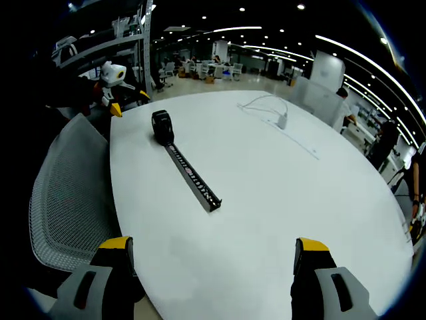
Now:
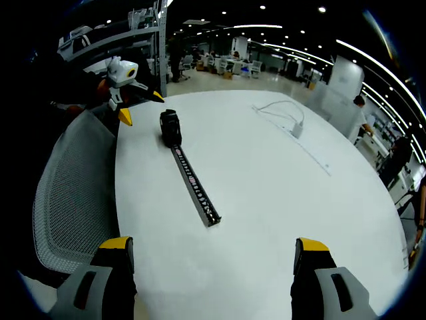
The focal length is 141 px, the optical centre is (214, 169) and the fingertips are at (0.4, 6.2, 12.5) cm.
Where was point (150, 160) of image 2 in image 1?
[145, 157]
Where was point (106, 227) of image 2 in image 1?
[105, 225]
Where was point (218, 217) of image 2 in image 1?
[218, 201]
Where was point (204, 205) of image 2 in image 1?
[203, 192]
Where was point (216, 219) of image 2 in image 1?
[217, 203]
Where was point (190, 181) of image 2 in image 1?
[187, 171]
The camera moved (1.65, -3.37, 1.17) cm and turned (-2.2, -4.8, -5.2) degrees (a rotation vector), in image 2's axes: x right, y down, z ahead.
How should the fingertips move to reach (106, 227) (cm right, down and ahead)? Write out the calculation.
Match in image 1: (105, 225)
Lens distortion: too large to triangulate
Estimated depth ~ 19.4 cm
Right of the camera ~ -20.7 cm
Down from the camera ~ 11.1 cm
From the fingertips = (right, down, depth) - fingertips = (-20.7, 11.1, 19.4) - (0.4, 6.2, 12.5) = (-21.1, 4.9, 6.9) cm
Is that point where the fingertips would close? no
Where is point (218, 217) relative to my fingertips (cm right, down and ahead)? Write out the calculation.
Match in image 1: (218, 201)
Lens distortion: small
With the camera's turn undone = (218, 201) rotated by (2.2, 4.8, 5.2) degrees = (227, 196)
Disparity in y = 196 - 217 = -21 px
Pixels from centre = 196 - 169 = 27 px
Depth = (focal length * move down - pixels from centre * move ahead) / disparity = (141 * (-3.37) - 27 * 1.17) / (-21) = (-475.17 - 31.59) / (-21) = -506.76 / (-21) = 24.1 cm
Right of the camera ~ 0.8 cm
Down from the camera ~ 8.5 cm
From the fingertips = (right, down, depth) - fingertips = (0.8, 8.5, 24.1) - (0.4, 6.2, 12.5) = (0.4, 2.3, 11.6) cm
Is that point where the fingertips would close? no
